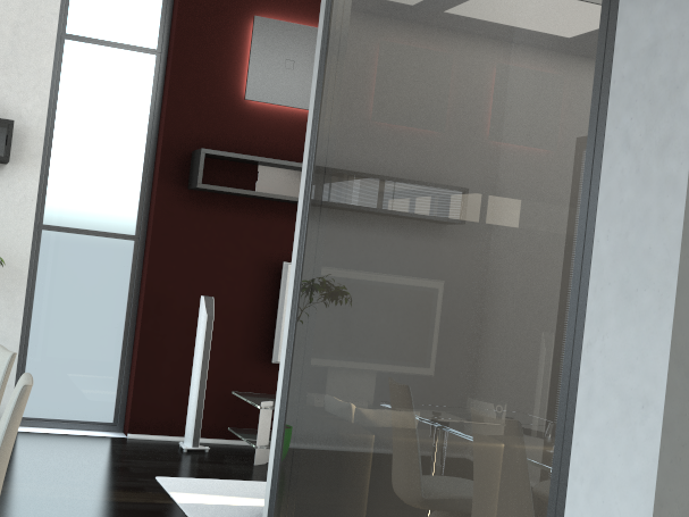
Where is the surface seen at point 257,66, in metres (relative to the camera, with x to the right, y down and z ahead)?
(-0.70, -1.54, 8.00)

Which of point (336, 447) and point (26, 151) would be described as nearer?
point (336, 447)

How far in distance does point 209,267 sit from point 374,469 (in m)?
5.23

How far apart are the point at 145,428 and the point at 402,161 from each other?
540 centimetres

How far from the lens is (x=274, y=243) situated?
8151 millimetres

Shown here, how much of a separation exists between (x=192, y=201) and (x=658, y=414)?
6.35 metres

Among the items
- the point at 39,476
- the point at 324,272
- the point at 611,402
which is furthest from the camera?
the point at 39,476

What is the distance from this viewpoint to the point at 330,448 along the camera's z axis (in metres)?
3.19

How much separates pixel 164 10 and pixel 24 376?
5136 mm

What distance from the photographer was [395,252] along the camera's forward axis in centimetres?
291

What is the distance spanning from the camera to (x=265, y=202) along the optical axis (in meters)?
8.11

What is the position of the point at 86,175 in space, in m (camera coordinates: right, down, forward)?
(-2.02, -0.65, 7.78)

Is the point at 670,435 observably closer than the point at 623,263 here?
Yes

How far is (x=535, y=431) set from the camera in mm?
2174

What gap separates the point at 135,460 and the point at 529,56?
527 cm

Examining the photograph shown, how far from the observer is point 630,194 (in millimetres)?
1962

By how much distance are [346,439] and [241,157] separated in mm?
4885

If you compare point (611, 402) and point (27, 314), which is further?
point (27, 314)

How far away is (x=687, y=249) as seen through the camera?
5.99 ft

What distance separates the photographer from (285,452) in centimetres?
356

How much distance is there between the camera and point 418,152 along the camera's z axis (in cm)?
284

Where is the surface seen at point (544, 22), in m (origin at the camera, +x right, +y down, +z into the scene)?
(0.45, -0.53, 2.32)

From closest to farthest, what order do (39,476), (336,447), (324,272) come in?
(336,447), (324,272), (39,476)
